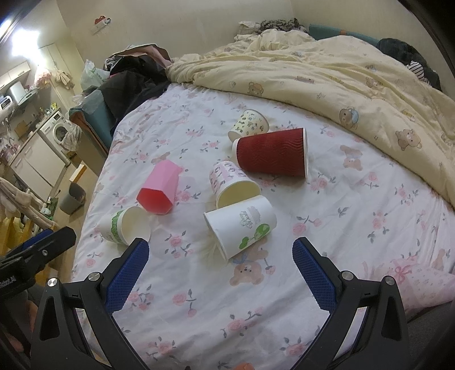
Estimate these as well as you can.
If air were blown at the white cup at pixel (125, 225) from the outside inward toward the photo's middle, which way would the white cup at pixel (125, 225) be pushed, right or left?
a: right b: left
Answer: a: right
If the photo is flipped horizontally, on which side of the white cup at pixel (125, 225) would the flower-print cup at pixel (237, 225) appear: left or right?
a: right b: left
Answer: b: left
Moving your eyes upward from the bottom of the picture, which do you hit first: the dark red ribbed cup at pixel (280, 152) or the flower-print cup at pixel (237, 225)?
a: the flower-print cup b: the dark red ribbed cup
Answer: a: the flower-print cup
